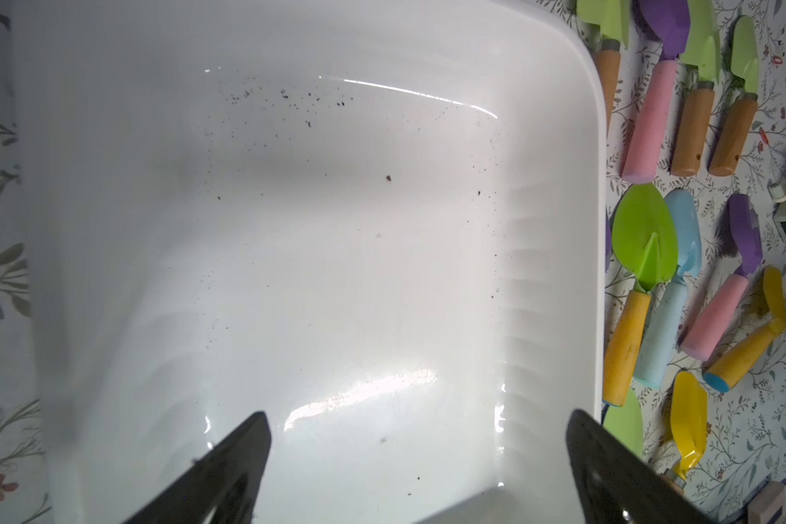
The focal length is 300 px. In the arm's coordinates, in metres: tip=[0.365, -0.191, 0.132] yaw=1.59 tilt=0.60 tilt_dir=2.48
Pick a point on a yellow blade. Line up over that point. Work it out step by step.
Yellow blade: pixel (688, 421)
Where the gripper would land: (352, 339)
Gap right in the picture ~ 0.364 m
Gap up in the picture ~ -0.123 m
Picture right, in the arm's axes = (cos(yaw), sin(yaw)) = (cos(1.59), sin(1.59)) = (-0.019, 1.000)
Picture up, in the arm's axes = (-sin(yaw), cos(yaw)) = (-1.000, -0.019)
Move = gap right * picture right + gap up * picture up = 0.364 * (-0.019, 1.000) + (-0.123) * (-1.000, -0.019) = (0.116, 0.366) m
Goal = tip + move = (0.365, -0.191) + (0.116, 0.366) = (0.481, 0.175) m
Length of the move = sqrt(0.116**2 + 0.366**2) = 0.384 m
Lined up before moving (within 0.02 m)? 0.384 >= 0.02, so no
